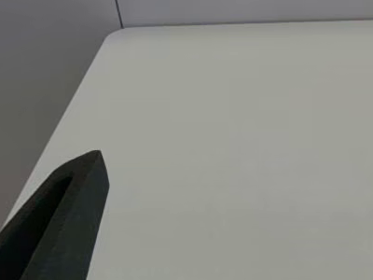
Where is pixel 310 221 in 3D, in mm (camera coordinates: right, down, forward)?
(96, 63, 453)

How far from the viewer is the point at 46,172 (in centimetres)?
55.3

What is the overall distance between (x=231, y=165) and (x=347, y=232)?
0.413ft

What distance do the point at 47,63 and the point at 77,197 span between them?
2.482 feet

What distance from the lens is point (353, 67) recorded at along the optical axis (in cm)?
62.9

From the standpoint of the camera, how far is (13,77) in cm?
86.3

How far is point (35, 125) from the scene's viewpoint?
905 millimetres

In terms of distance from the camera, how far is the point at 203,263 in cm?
43.6

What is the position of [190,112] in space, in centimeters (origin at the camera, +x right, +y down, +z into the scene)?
(0.6, -2.6, 60.1)

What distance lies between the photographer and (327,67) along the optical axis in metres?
0.636

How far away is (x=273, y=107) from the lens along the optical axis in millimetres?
588

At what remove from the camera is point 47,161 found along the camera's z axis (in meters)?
0.566

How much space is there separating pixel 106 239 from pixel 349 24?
41.4cm

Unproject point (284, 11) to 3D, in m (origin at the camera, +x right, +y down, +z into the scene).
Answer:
(0.120, -0.155, 0.738)

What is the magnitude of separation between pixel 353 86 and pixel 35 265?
54.9cm

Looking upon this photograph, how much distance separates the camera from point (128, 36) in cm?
75.7

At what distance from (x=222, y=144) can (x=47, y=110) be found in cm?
40.3
